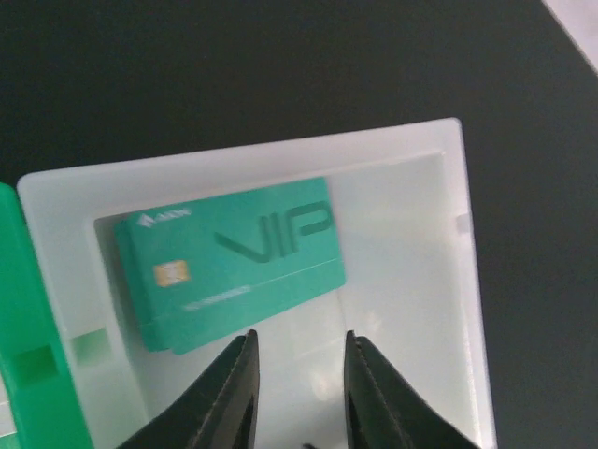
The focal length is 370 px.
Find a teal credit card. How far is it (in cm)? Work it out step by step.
Pixel: (215, 266)
Edge pixels: (130, 289), (338, 244)
Span in the image = √((338 − 130)² + (289 − 244)²) = 213 px
Physical span ≈ 9.2 cm
Distance = focal length × physical span ÷ span in the image = 370 × 9.2 ÷ 213 = 16.0 cm
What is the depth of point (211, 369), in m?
0.072
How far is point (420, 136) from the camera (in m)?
0.115
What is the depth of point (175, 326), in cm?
14.5
